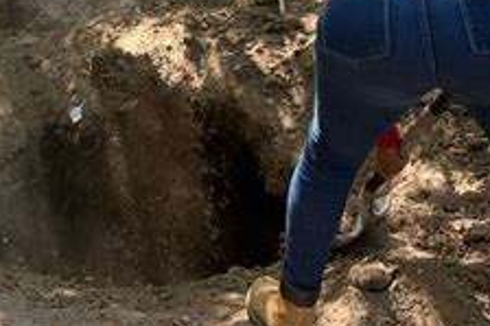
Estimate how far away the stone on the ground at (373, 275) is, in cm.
297.9
